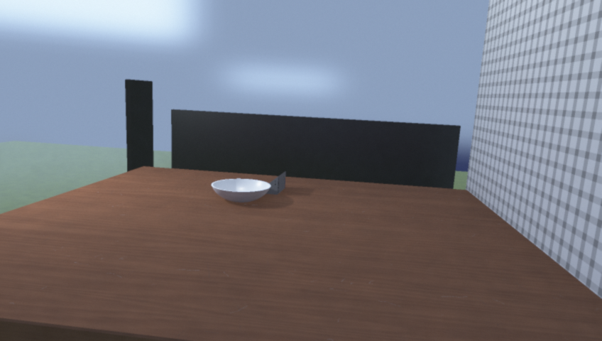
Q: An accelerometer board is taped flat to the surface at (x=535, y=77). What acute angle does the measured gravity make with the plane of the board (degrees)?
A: About 0°
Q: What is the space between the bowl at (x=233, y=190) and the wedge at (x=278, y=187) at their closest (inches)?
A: About 0.7 inches
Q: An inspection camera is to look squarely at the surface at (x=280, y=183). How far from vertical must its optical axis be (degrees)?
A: About 90°
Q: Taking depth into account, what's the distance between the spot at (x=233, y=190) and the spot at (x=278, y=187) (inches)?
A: About 4.2 inches
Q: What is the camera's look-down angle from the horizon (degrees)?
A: About 10°
